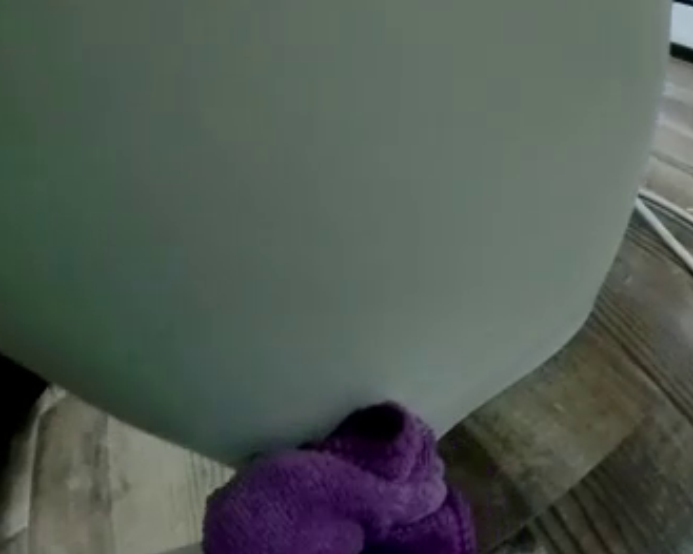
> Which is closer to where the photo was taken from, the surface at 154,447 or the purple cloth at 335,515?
the purple cloth at 335,515
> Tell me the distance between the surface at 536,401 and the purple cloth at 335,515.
approximately 11.0 cm
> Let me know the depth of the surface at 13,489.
approximately 13.9 cm
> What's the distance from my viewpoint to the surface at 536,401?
approximately 13.1 cm
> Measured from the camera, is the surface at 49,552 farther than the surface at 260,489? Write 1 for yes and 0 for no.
1
